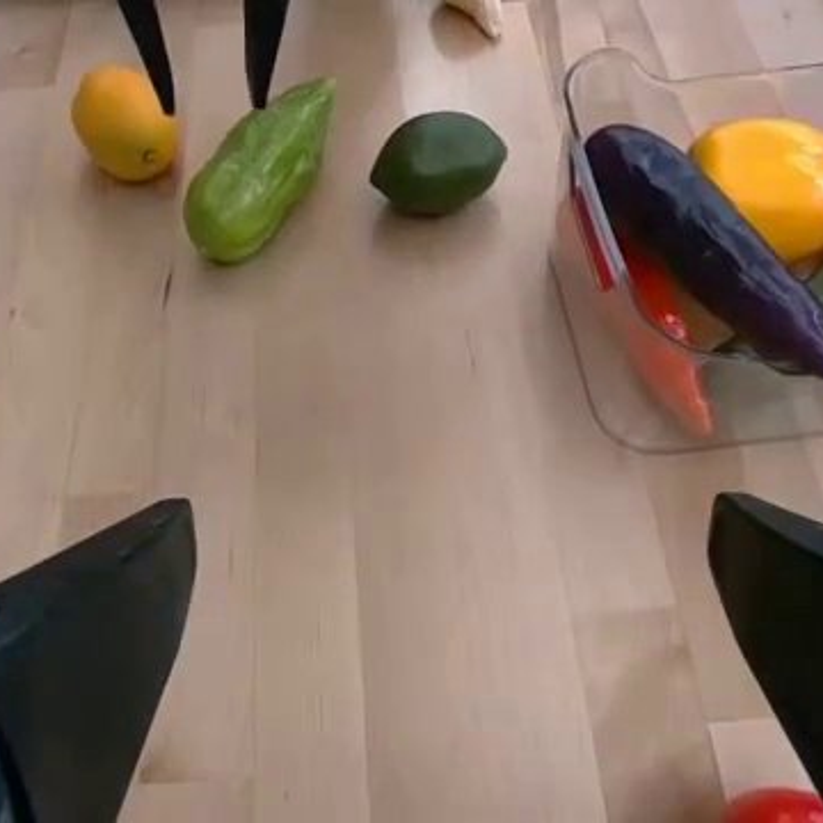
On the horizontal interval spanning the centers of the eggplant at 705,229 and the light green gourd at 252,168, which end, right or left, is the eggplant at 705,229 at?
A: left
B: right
B
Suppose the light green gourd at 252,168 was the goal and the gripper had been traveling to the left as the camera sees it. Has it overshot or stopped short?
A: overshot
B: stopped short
B
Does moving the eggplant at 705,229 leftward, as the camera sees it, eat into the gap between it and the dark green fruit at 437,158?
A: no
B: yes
B
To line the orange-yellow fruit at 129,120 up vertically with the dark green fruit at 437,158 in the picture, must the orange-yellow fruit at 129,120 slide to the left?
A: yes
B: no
B
